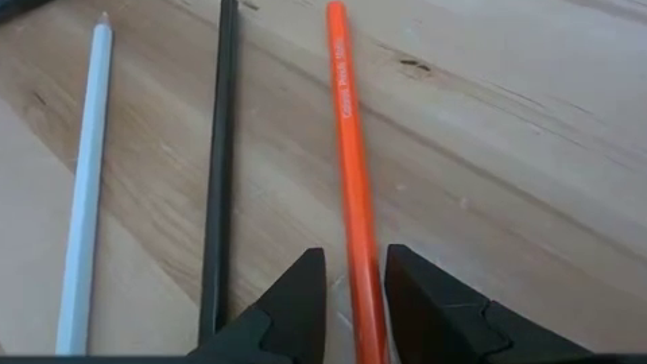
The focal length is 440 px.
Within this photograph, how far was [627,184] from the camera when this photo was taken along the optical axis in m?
0.116

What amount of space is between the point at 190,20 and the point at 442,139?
0.377 feet

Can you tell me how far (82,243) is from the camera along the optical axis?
12.7cm

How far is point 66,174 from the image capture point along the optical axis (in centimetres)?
14.6

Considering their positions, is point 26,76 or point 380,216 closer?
point 380,216

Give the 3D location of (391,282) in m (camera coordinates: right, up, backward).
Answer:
(0.016, -0.024, -0.103)

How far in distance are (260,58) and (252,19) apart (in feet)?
0.077

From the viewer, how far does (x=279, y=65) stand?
158mm

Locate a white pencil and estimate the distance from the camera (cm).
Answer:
(85, 198), 13.4 cm

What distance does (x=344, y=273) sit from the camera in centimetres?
11.5

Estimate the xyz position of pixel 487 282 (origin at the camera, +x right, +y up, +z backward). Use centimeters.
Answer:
(4.0, -2.5, -10.8)

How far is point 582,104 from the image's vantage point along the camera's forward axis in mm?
130

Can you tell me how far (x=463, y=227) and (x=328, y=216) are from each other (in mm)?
36

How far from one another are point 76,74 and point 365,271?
14.2cm

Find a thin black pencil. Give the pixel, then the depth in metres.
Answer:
(220, 144), 0.139 metres

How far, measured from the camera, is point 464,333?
0.212ft

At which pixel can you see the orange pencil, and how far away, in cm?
[347,157], 12.7 cm

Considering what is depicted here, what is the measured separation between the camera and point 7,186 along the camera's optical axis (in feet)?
0.483

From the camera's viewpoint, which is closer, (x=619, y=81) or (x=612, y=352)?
(x=612, y=352)

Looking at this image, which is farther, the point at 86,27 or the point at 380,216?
the point at 86,27
